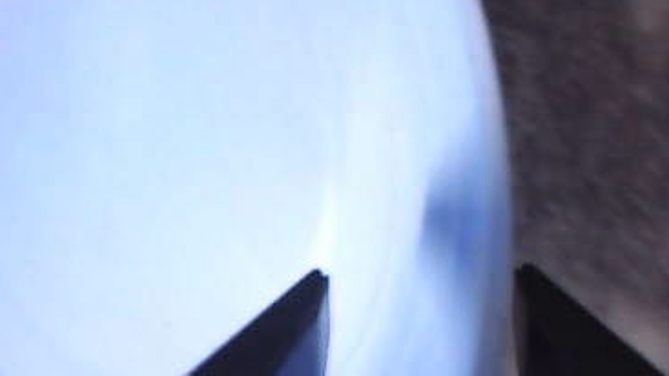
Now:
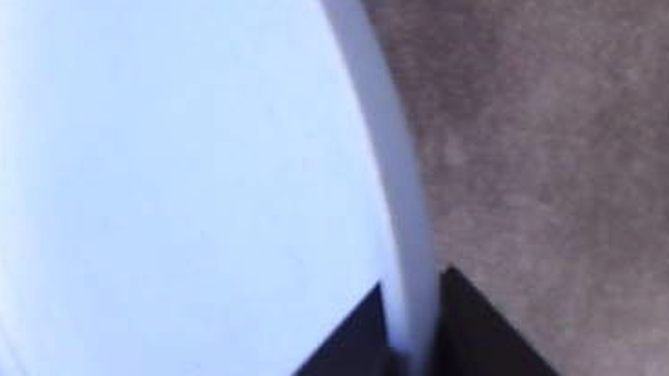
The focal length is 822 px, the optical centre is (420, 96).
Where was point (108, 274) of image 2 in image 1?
out of view
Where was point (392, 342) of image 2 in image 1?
on the gripper
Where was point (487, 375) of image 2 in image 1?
on the gripper
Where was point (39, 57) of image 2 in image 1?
out of view
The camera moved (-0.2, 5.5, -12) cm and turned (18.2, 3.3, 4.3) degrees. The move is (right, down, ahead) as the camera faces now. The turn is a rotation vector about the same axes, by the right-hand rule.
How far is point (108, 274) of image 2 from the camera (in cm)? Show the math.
In image 1: out of view, so can't triangulate
Depth by eye ≈ 18.9 cm
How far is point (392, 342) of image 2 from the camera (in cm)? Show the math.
In image 1: it moves with the camera, so can't triangulate
Depth by eye ≈ 9.7 cm
